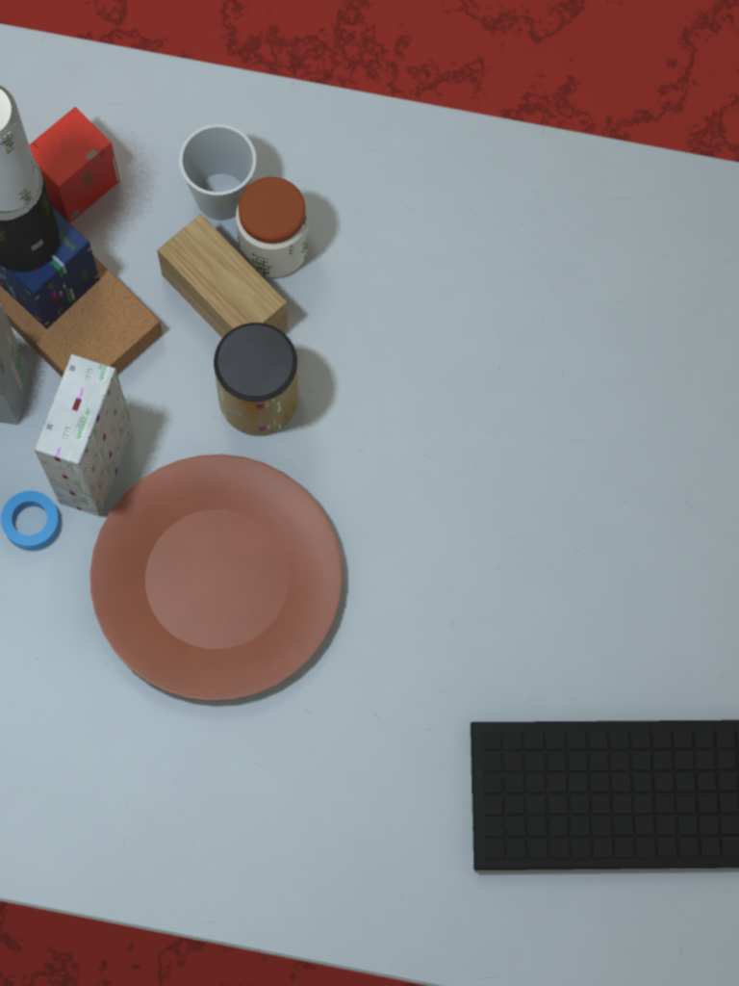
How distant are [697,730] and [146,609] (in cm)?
50.6

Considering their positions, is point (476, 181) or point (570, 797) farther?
point (476, 181)

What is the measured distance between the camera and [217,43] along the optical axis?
2.77m

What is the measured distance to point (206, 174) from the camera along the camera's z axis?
190.7cm

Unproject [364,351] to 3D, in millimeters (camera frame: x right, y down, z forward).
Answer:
(-5, -133, 1876)

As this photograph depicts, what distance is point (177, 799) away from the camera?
176.1cm

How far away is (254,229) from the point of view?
70.96 inches

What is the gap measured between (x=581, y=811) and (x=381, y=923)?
201 millimetres

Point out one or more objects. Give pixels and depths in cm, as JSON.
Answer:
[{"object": "cup", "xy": [217, 168], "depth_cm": 190.7}, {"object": "box", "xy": [75, 164], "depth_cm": 182.5}]

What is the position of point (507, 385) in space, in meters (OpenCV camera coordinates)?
(0.130, -0.101, 1.871)

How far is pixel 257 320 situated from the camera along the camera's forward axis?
5.948 feet

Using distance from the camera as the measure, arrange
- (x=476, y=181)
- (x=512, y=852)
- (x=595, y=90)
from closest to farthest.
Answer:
1. (x=512, y=852)
2. (x=476, y=181)
3. (x=595, y=90)

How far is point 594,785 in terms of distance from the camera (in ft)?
5.77

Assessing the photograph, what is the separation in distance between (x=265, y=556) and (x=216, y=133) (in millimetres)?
396

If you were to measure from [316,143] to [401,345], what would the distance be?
222mm

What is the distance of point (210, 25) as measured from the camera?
277.5cm

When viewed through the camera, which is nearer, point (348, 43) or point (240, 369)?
point (240, 369)

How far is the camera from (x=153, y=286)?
188.7 centimetres
